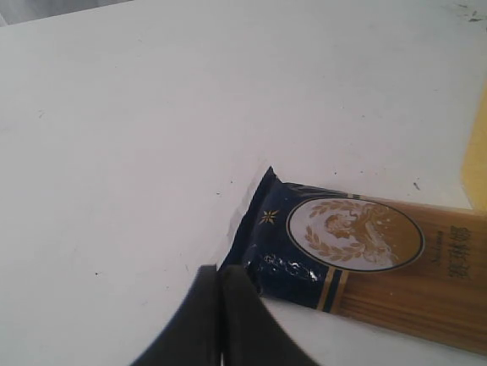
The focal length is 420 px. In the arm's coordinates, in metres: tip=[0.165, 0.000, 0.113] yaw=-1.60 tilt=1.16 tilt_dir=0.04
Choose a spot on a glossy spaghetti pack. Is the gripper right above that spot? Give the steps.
Glossy spaghetti pack: at (369, 263)
Where the gripper would land: below the image
Error right in the image ≈ 0.066 m
Error up in the image ≈ 0.067 m
Image right, in the arm's axes = (cos(yaw), sin(yaw)) = (cos(-1.60), sin(-1.60)) = (-0.029, -1.000)
Image up, in the arm's axes = (-sin(yaw), cos(yaw)) = (1.000, -0.029)
Move = error right × image right + error up × image up = 0.066 × (-0.029, -1.000) + 0.067 × (1.000, -0.029) = (0.065, -0.068) m
Target = tip + move = (0.165, 0.000) + (0.065, -0.068) = (0.230, -0.068) m
Length of the move = √(0.065² + (-0.068)²) = 0.094 m
Lined up (within 0.02 m)? 0.094 ≥ 0.02, so no
